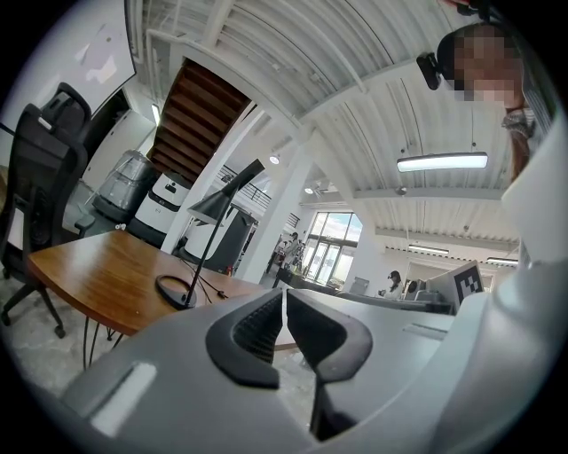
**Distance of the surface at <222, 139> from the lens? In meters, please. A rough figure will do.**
Estimated at 1.99 m.

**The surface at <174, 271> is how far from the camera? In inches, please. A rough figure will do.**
Roughly 19 in.

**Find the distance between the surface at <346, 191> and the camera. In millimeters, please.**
That's 2511 mm.

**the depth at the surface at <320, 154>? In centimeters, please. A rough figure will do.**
Roughly 199 cm from the viewpoint.

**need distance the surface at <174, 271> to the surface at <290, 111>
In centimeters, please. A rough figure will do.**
Best guess: 212 cm.

